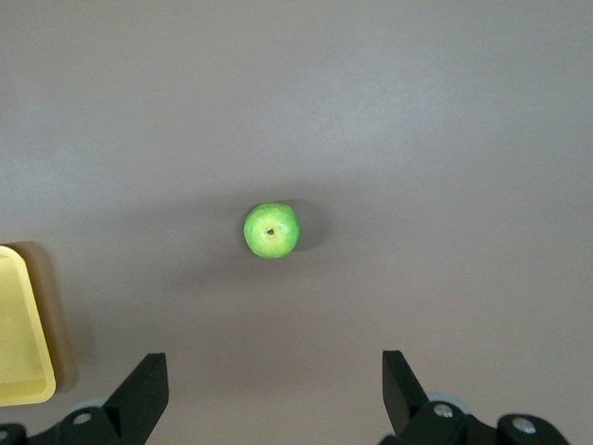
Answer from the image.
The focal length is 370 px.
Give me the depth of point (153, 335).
59.2 cm
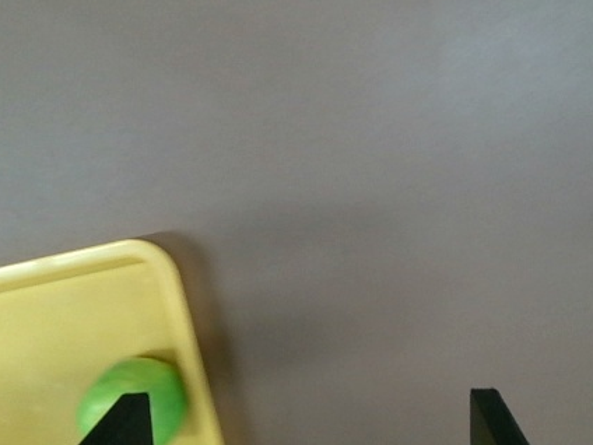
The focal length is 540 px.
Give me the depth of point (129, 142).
45.2 cm
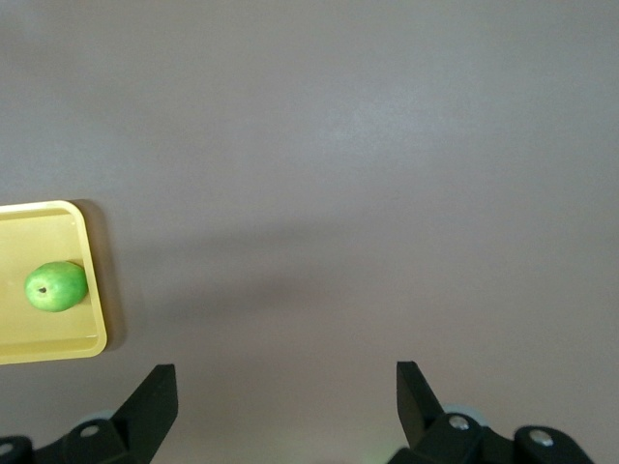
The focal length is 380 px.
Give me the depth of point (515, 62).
55.0 cm
